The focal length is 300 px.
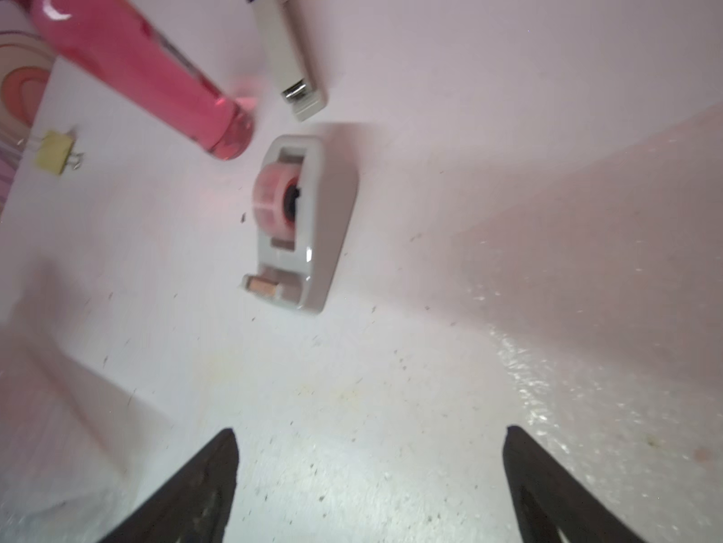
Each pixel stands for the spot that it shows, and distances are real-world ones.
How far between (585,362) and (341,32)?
0.32 meters

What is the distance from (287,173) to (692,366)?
0.26 metres

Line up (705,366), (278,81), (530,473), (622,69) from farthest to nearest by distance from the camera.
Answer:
(278,81), (622,69), (705,366), (530,473)

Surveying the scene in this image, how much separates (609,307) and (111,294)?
0.45 metres

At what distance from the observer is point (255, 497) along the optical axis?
0.23 meters

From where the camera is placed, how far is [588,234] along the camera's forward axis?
7.11 inches

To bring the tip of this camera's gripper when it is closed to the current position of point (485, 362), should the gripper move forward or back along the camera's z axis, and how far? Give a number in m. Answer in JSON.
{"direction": "forward", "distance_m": 0.095}

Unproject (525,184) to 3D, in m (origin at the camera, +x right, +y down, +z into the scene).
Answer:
(0.111, -0.055, 0.200)

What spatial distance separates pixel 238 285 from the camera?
27.6 cm

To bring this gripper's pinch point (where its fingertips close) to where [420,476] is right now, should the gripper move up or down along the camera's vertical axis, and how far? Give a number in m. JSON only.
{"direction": "down", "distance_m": 0.072}

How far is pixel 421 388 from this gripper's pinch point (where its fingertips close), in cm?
11.5

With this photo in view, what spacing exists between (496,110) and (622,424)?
200 millimetres

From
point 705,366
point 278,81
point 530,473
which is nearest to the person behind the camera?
point 530,473

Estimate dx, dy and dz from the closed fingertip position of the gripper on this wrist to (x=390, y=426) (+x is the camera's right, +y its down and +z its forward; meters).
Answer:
(0.015, 0.048, 0.110)

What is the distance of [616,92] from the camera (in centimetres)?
18.9

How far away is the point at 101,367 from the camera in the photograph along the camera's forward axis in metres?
0.32

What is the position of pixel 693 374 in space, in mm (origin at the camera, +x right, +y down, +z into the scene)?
(175, 51, 151)

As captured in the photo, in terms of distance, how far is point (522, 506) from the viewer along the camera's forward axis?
83 millimetres

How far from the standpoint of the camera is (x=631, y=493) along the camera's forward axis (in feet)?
0.50

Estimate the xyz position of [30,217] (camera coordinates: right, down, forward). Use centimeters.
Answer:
(-44.8, -6.8, 43.3)

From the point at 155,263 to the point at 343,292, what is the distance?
0.22 m

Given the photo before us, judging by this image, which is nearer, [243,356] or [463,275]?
[463,275]

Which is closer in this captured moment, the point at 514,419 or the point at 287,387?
the point at 514,419

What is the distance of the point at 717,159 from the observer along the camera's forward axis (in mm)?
163

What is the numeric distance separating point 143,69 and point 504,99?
0.25 metres

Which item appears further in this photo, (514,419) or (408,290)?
(408,290)

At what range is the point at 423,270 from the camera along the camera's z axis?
21.5 cm
